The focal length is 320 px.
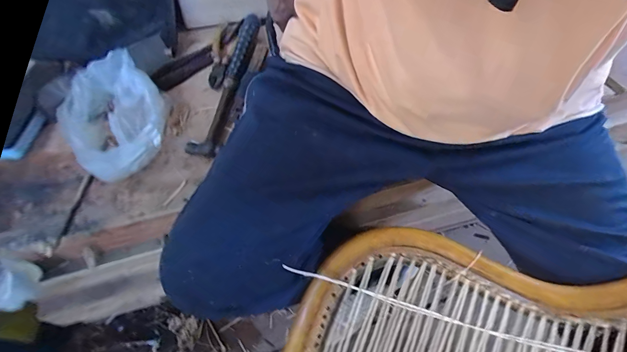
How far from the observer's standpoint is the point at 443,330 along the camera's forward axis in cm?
37.8

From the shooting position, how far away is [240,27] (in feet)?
1.871

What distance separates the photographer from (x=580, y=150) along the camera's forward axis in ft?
1.234

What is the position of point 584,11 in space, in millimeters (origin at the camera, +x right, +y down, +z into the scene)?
(179, -109, 213)

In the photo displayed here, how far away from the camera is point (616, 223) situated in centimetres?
38.1

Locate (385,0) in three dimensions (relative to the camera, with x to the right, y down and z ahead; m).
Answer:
(0.056, -0.137, 0.250)

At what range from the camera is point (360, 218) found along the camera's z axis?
1.748 feet

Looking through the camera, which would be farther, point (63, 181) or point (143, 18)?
point (143, 18)

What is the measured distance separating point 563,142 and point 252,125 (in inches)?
14.19

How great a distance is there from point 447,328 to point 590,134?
282 millimetres

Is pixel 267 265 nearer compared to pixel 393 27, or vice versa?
pixel 393 27

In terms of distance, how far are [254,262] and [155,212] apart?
6.49 inches

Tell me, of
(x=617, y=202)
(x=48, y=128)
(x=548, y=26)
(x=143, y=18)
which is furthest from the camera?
(x=143, y=18)

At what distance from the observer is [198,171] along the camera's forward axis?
441 mm

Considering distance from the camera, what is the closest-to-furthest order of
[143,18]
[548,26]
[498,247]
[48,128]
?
[548,26], [48,128], [143,18], [498,247]

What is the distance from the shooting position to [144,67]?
0.498m

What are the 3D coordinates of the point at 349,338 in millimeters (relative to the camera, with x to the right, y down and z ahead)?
(43, 198, 391)

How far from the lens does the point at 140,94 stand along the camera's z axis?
0.445m

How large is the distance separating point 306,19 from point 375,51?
0.112 metres

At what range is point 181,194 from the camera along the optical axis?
41.8 cm

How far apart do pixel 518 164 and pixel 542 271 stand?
139 mm

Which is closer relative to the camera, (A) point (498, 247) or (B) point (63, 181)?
(B) point (63, 181)

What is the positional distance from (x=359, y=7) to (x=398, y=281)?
0.303 m
